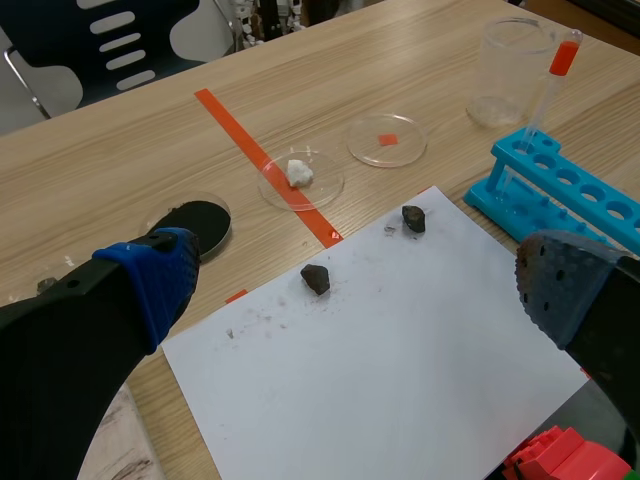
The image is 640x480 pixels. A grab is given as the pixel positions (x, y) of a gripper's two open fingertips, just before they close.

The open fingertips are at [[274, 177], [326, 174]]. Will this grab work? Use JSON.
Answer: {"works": true}

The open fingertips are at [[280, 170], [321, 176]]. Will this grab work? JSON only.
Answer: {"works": true}

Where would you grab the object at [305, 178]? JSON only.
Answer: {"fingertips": [[277, 179], [322, 174]]}

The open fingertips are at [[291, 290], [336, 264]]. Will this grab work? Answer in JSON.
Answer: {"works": true}

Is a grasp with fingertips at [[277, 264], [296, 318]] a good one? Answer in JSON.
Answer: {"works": false, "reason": "misses"}

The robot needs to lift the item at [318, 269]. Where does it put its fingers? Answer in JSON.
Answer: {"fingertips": [[299, 294], [333, 267]]}

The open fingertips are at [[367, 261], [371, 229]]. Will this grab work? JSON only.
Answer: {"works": false, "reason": "misses"}

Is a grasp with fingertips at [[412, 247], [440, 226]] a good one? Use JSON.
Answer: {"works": false, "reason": "misses"}

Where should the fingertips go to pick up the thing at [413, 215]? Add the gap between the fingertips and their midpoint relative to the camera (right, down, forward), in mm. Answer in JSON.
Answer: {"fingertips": [[387, 221], [435, 224]], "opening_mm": 45, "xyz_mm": [84, -23, 376]}

